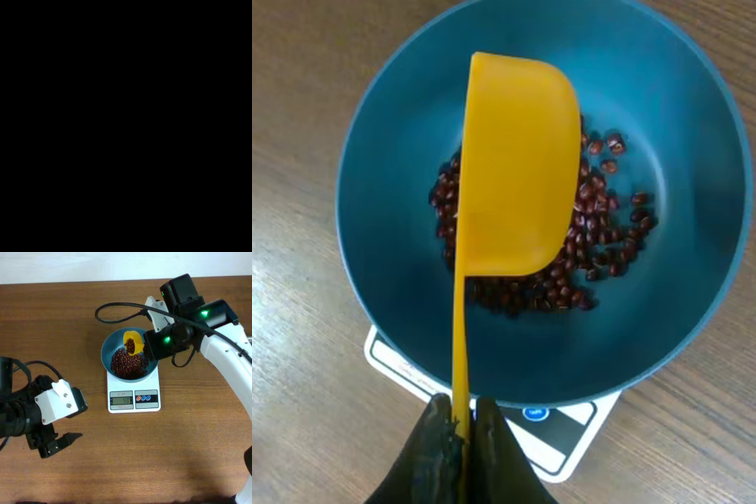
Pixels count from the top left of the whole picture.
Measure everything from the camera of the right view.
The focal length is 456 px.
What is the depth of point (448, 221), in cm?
25.4
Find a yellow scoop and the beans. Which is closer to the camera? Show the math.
Yellow scoop: pixel (516, 168), depth: about 12.2 cm
Beans: pixel (607, 232), depth: about 22.8 cm
Comparison: 12.2 < 22.8
Closer to the camera: yellow scoop
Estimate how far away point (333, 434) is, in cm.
33.7
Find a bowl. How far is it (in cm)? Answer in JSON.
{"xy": [697, 183], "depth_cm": 19.0}
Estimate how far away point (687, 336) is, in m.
0.161
